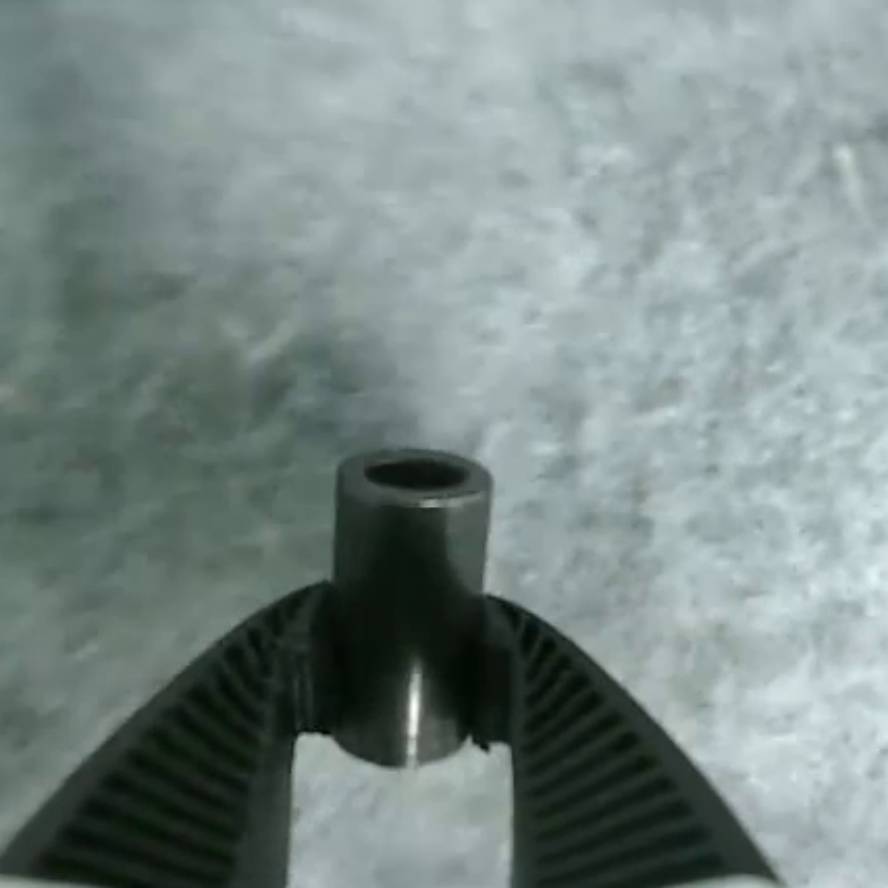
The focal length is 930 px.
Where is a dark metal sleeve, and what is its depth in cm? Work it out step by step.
Location: (414, 508)
Edge pixels: (400, 766), (416, 451)
Span in the image = √((416 − 400)² + (766 − 451)²) = 315 px
Physical span ≈ 3.9 cm
Distance = focal length × physical span / span in the image = 930 × 3.9 / 315 = 11.5 cm
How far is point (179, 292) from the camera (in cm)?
14.6
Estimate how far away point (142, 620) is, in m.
0.150
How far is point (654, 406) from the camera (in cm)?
14.0
